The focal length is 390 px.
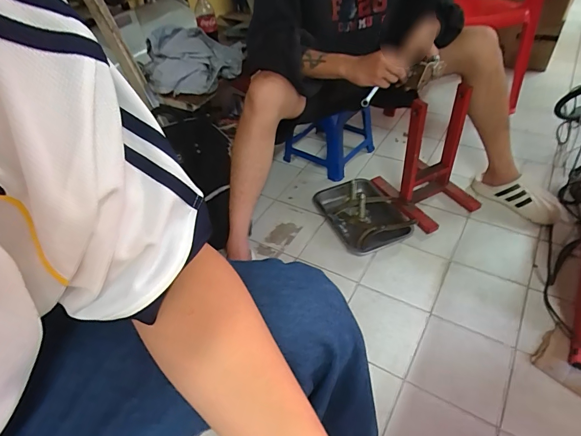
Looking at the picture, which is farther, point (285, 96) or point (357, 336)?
point (285, 96)

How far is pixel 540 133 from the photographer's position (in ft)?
4.522

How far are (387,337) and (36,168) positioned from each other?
89.4 centimetres

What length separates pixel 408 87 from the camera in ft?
2.840

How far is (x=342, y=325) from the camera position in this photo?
0.423 metres

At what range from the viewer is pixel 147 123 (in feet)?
0.940

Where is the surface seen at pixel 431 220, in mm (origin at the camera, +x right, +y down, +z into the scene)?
(418, 8, 1159)

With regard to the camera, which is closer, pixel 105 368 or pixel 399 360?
pixel 105 368

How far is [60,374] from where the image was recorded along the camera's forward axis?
38.0cm

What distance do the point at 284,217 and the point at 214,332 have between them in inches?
37.75

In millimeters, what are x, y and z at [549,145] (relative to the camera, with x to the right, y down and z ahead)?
(899, -250, 1358)

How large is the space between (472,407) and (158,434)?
2.281 ft

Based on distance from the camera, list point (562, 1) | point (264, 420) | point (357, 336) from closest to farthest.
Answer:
1. point (264, 420)
2. point (357, 336)
3. point (562, 1)

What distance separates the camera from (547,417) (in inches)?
31.06

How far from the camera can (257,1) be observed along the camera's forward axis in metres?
0.878

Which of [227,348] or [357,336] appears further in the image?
[357,336]

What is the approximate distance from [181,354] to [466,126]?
135.8 centimetres

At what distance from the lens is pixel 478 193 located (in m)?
1.245

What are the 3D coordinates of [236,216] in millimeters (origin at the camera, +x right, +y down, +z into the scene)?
(-141, -3, 1022)

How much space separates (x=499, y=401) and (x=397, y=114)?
1.099 meters

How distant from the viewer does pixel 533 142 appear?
1.386 meters

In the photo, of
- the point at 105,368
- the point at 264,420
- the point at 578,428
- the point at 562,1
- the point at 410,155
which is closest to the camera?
the point at 264,420

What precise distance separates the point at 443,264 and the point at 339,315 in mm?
762
